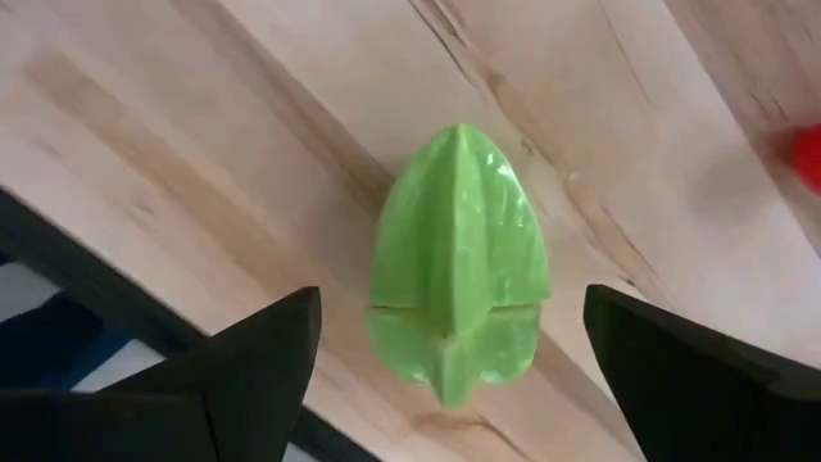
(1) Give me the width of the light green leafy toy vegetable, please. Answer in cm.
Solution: 5
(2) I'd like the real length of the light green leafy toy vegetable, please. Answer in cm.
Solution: 7
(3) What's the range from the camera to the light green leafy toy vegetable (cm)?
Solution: 10
